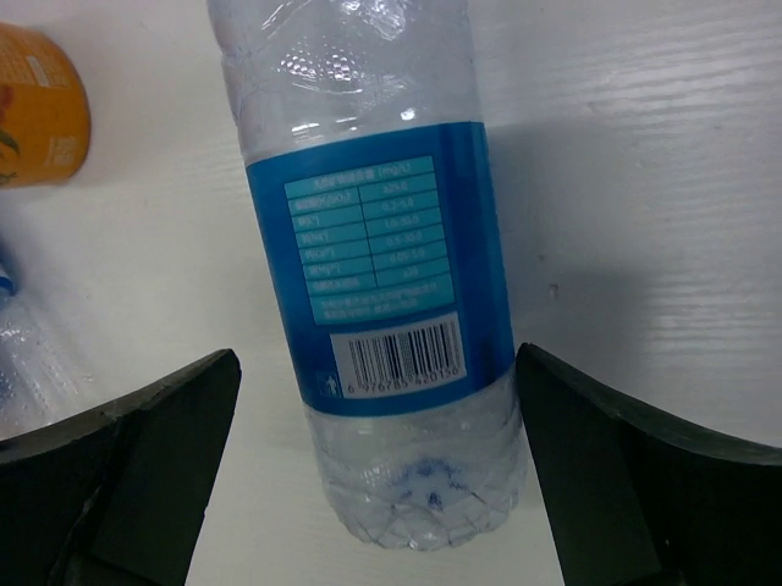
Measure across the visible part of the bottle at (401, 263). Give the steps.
True size ≈ 5.7 cm
Endpoints: (274, 281), (500, 249)
Size in pixels = sqrt((500 - 274)^2 + (281 - 249)^2) = 228 px
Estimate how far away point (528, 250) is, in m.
0.153
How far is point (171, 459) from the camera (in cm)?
10.4
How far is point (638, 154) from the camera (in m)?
0.135
